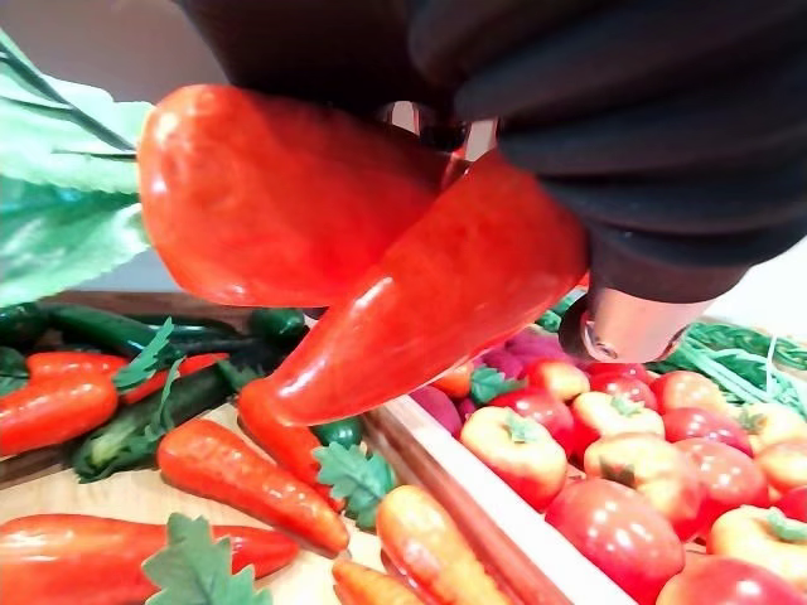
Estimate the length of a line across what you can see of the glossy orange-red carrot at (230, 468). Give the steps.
Actual span ~ 12.4 cm
Edge pixels: (162, 440), (336, 513)
Apparent span = sqrt((336 - 162)**2 + (513 - 440)**2) = 189 px
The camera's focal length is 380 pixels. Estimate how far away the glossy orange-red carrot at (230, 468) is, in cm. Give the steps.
Depth = focal length * actual span / apparent span = 380 * 12.4 / 189 = 24.9 cm
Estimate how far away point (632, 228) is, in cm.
6.7
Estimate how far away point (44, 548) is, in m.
0.16
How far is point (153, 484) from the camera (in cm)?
25.2
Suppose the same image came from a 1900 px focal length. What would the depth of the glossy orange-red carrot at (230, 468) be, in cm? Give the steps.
Depth = focal length * actual span / apparent span = 1900 * 12.4 / 189 = 124.7 cm
